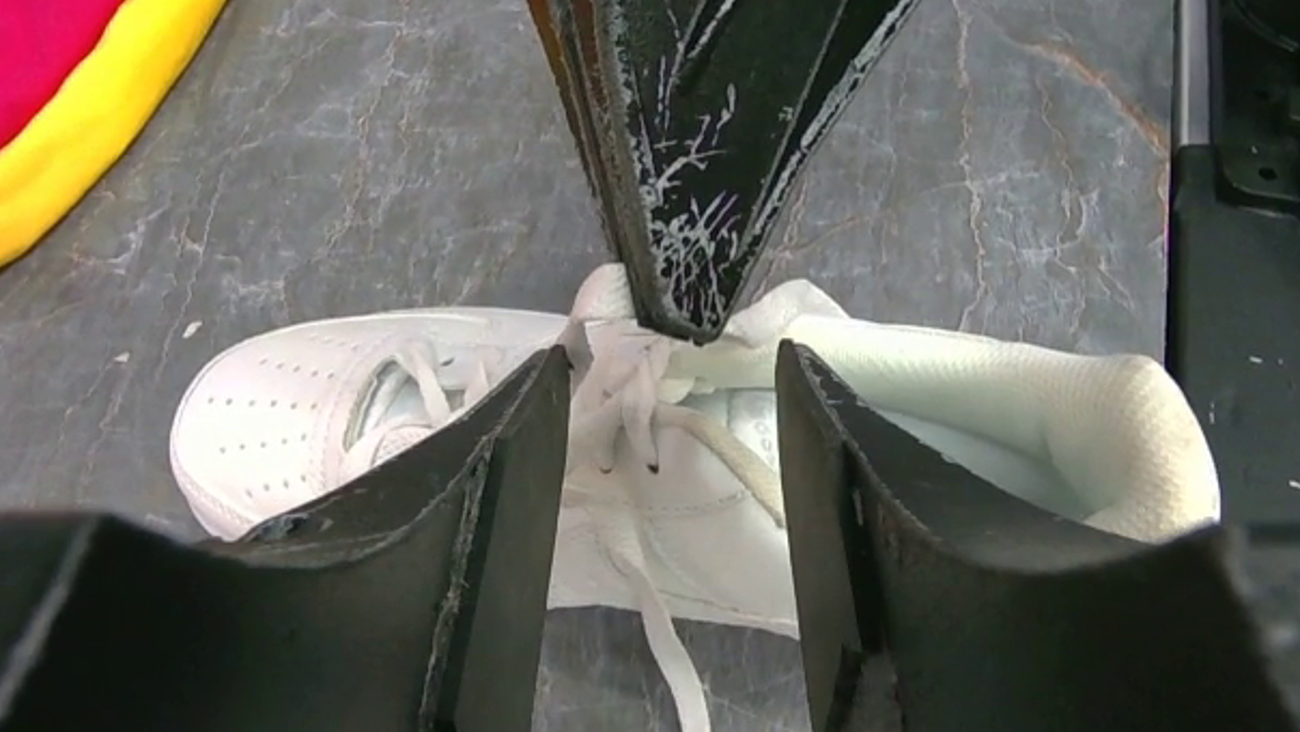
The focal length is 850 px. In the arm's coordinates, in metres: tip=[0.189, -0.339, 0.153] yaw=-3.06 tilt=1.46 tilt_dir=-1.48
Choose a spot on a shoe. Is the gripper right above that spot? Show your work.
Shoe: at (672, 507)
Spot straight below the gripper: (672, 366)
Error right in the image: about -0.005 m
Error up in the image: about -0.014 m
Image right, in the arm's axes = (cos(yaw), sin(yaw)) = (cos(-3.06), sin(-3.06)) = (-0.997, -0.082)
Image up, in the arm's axes = (-sin(yaw), cos(yaw)) = (0.082, -0.997)
Move = error right * image right + error up * image up = -0.005 * (-0.997, -0.082) + (-0.014) * (0.082, -0.997) = (0.004, 0.014) m
Target = tip + move = (0.189, -0.339) + (0.004, 0.014) = (0.193, -0.325) m
Length of the move = sqrt(0.004^2 + 0.014^2) = 0.015 m
Lined up (within 0.02 m)? 0.015 < 0.02, so yes
